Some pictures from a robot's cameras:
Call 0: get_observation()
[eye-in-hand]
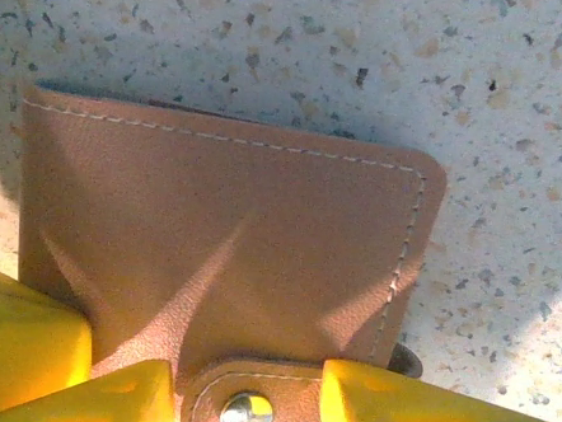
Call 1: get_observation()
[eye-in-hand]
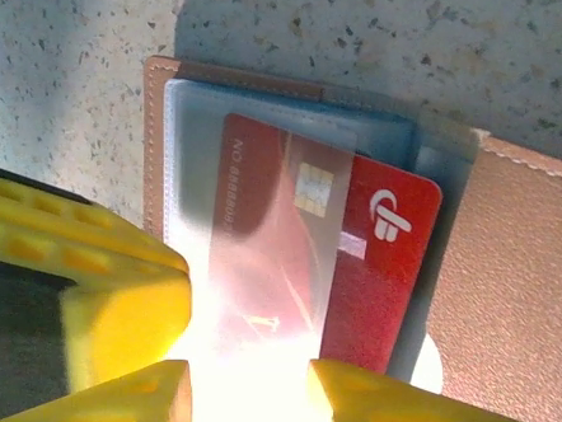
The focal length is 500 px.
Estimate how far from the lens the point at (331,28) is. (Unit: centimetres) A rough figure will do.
around 11 cm
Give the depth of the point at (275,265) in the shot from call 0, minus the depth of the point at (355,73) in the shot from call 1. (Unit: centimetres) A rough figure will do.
-3 cm
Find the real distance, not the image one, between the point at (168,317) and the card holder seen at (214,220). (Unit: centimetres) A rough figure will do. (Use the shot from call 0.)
around 2 cm
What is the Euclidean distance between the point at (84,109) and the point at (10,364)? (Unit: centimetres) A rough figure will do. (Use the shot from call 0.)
around 4 cm
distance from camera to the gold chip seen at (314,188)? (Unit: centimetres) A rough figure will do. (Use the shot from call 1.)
around 11 cm
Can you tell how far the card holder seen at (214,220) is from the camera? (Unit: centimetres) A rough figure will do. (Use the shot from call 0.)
around 8 cm
